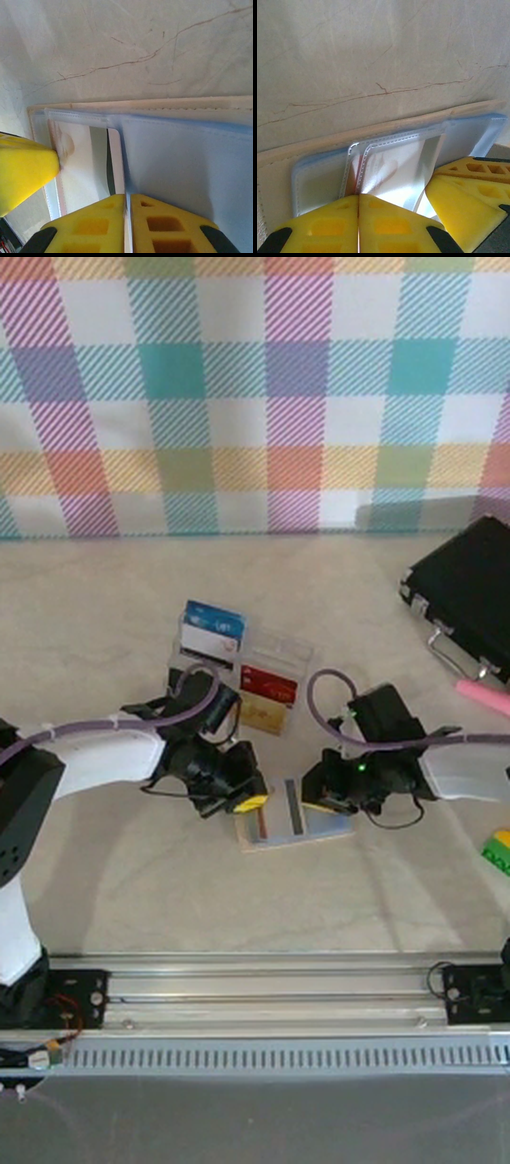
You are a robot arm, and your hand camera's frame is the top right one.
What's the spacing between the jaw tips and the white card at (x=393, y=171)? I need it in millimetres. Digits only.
26

